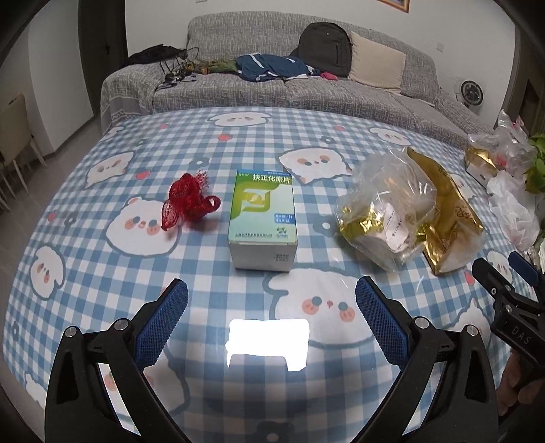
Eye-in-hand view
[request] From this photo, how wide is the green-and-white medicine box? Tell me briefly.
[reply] 5cm wide.
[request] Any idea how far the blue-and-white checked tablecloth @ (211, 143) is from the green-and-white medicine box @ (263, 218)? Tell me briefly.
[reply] Around 22cm.
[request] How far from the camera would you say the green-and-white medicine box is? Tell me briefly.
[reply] The depth is 15cm.
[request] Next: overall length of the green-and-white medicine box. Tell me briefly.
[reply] Estimated 8cm.
